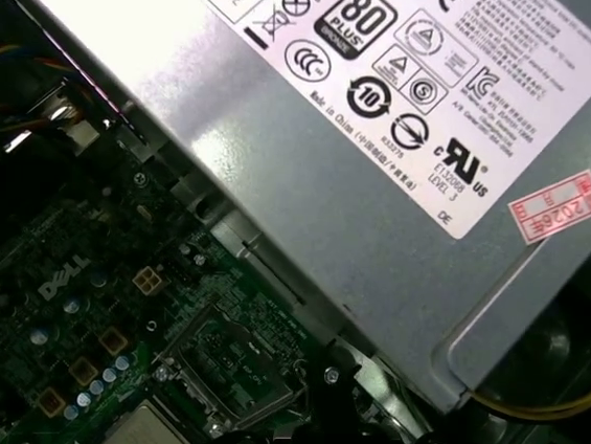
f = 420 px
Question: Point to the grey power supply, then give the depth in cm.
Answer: (391, 138), 6.4 cm

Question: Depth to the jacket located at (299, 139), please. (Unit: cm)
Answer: not found

